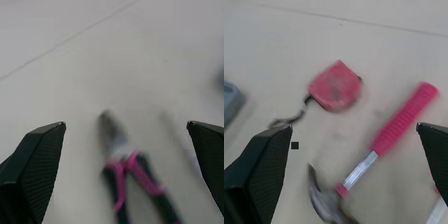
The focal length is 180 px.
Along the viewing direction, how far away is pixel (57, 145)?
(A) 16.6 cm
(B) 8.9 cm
B
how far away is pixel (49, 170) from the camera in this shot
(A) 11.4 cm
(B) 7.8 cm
B
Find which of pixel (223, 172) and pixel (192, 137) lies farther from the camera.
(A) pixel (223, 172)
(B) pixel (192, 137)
B
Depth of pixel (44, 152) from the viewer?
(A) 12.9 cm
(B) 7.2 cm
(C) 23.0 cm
B
